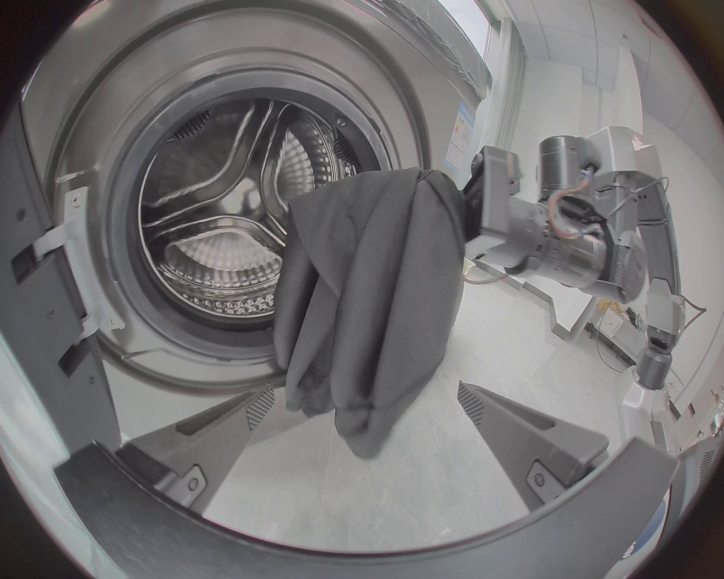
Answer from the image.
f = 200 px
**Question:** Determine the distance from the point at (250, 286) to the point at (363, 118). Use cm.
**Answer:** 45.5cm

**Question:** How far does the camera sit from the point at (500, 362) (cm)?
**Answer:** 79.8cm

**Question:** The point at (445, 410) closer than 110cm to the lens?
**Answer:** yep

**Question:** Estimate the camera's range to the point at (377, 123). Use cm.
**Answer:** 17.3cm

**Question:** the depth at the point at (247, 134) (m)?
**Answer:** 0.294m

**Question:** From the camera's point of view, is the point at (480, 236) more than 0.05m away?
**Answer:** yep

